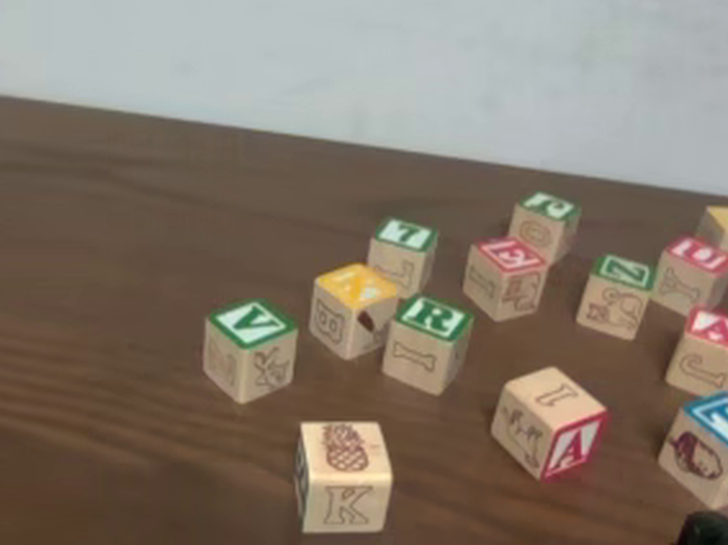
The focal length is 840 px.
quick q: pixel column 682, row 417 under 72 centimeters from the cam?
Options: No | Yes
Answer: Yes
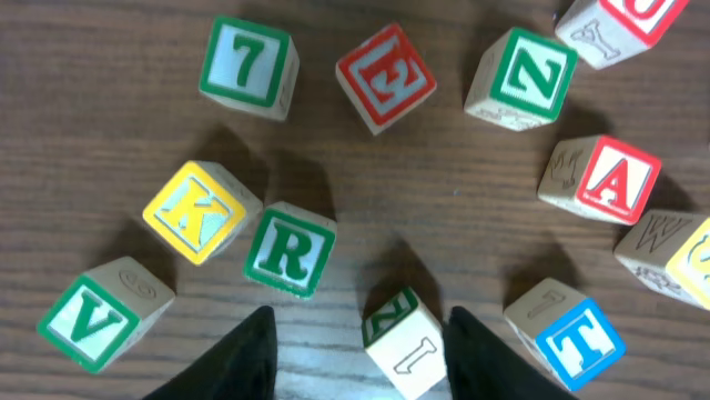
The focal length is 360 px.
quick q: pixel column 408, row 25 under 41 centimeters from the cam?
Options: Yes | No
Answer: Yes
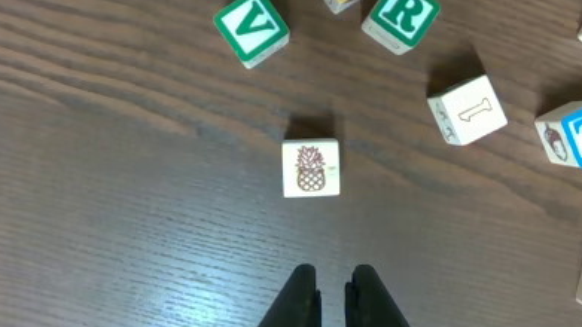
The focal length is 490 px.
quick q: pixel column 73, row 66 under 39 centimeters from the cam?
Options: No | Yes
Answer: Yes
